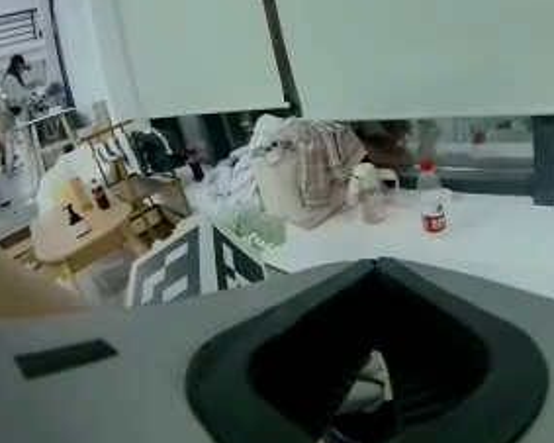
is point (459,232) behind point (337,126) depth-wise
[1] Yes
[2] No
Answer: [2] No
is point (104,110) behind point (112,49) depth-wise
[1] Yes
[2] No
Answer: [1] Yes
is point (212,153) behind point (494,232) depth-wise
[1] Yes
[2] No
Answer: [1] Yes
